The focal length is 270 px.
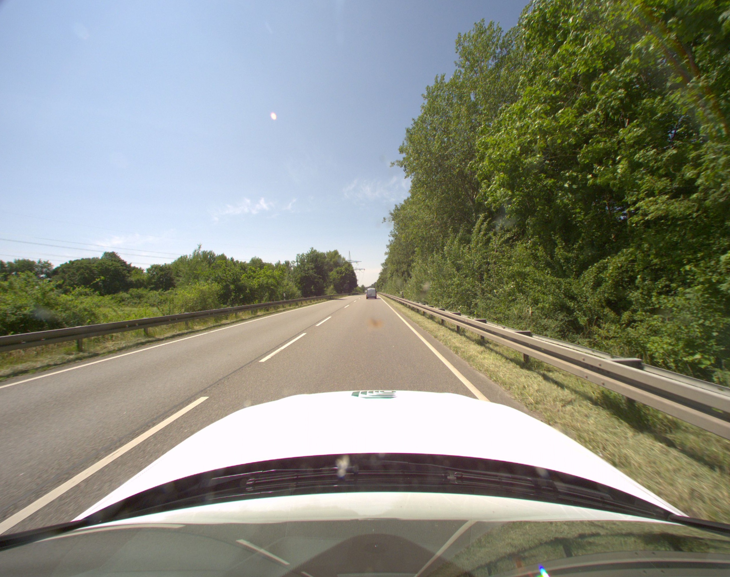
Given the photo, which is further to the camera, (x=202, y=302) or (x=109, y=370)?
(x=202, y=302)

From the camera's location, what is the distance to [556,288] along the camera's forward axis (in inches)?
346

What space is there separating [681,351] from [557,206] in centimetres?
569

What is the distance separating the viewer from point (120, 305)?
13994 mm

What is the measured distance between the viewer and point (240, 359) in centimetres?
614

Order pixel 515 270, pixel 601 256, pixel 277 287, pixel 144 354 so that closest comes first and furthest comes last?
pixel 144 354, pixel 601 256, pixel 515 270, pixel 277 287

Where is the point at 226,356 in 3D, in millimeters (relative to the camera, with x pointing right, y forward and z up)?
(-3406, 6449, -1628)

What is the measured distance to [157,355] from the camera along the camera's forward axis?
21.7 feet

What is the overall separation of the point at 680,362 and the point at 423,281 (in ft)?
65.0

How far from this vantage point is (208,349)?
7.25m

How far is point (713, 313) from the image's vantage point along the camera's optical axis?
4.94m

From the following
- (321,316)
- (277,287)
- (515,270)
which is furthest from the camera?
(277,287)

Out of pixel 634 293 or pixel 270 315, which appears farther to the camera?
pixel 270 315

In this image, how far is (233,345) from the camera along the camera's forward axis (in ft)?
25.3

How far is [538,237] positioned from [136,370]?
12807mm

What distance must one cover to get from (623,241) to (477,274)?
698cm

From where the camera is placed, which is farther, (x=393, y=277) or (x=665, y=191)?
(x=393, y=277)

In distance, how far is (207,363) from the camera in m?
5.73

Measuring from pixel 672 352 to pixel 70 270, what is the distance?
4541 inches

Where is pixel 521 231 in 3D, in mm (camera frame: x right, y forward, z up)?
(6968, 12579, 2528)

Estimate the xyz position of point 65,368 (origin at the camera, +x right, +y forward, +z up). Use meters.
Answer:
(-6.19, 5.56, -1.63)

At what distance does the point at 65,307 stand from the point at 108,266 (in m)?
94.8

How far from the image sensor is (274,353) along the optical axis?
21.8 feet
